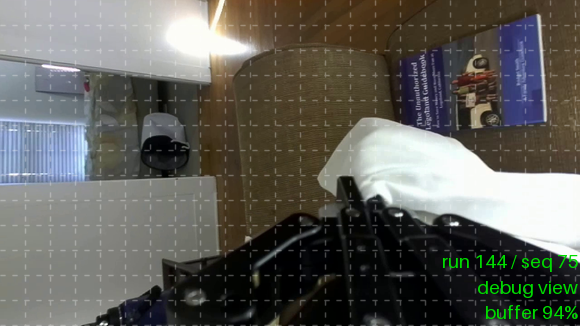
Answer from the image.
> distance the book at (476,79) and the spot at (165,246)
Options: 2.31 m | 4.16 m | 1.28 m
2.31 m
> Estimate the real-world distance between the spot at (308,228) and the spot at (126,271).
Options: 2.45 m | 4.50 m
2.45 m
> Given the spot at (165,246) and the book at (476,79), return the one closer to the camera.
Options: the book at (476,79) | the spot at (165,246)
the book at (476,79)
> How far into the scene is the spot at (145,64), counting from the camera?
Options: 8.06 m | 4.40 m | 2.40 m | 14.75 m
2.40 m
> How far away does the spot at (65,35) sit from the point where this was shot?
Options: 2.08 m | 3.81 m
2.08 m
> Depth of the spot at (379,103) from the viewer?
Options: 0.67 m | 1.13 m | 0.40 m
0.67 m
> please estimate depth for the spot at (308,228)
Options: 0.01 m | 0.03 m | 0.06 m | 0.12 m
0.12 m
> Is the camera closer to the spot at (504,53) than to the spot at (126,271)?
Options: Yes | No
Yes
